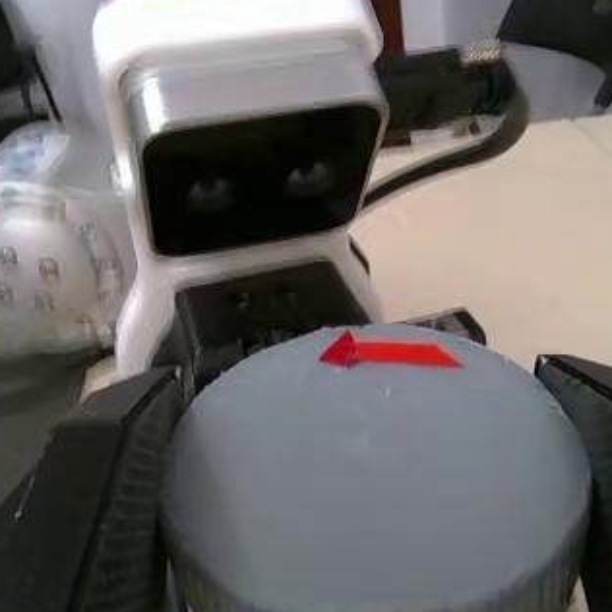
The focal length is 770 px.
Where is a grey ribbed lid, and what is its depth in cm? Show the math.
Pixel: (376, 521)
Endpoints: (167, 476), (581, 535)
Apparent span = √((581 - 167)² + (535 - 476)²) = 418 px
Physical span ≈ 4.5 cm
Distance from the camera = focal length · physical span / apparent span = 770 · 4.5 / 418 = 8.3 cm
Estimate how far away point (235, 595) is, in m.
0.07
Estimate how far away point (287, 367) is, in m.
0.10
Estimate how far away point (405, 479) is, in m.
0.08
